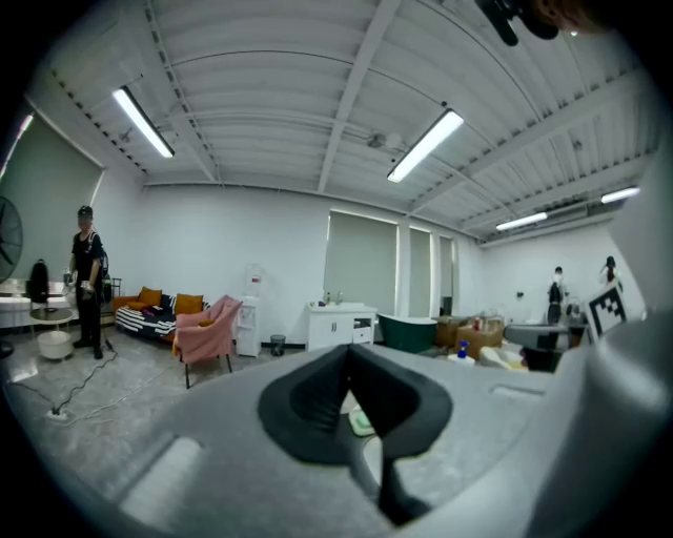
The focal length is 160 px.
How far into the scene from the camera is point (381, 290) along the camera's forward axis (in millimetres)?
2882

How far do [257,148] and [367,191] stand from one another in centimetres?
184.9

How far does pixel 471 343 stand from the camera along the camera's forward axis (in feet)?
6.13

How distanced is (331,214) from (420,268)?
210.2 centimetres

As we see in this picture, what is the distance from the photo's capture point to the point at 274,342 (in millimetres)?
1967

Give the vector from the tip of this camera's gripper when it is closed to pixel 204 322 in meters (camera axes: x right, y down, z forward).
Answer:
(-1.330, 0.473, 1.082)

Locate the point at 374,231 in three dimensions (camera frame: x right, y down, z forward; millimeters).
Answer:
(613, -682, 2962)

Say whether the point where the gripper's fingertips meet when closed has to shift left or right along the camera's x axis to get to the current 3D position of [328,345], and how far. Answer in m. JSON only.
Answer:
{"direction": "left", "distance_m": 0.196}

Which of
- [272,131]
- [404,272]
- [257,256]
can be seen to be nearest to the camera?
[272,131]

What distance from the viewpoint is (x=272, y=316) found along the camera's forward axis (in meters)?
2.21

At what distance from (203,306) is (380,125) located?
3.24 metres

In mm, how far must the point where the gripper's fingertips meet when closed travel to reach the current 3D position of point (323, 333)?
2041

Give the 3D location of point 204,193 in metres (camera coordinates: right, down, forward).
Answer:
(-2.339, -1.245, 2.043)

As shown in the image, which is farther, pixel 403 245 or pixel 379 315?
pixel 403 245

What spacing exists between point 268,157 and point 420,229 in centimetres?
315.4

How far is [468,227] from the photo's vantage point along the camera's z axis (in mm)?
3025

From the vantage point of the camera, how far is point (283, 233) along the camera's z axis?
2.40 metres

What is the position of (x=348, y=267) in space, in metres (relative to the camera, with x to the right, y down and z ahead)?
(0.100, 0.003, 2.722)

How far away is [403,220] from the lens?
3102mm

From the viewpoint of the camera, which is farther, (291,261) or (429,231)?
(429,231)

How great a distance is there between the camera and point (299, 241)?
8.088ft

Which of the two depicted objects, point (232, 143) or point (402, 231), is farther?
point (402, 231)

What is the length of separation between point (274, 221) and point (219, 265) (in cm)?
110.8

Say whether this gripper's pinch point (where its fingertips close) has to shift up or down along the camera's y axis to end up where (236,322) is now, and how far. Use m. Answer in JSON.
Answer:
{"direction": "down", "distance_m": 0.671}

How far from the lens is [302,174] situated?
2245mm

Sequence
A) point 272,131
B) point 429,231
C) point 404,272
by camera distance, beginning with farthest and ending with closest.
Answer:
point 429,231
point 404,272
point 272,131

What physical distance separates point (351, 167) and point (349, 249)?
4.344ft
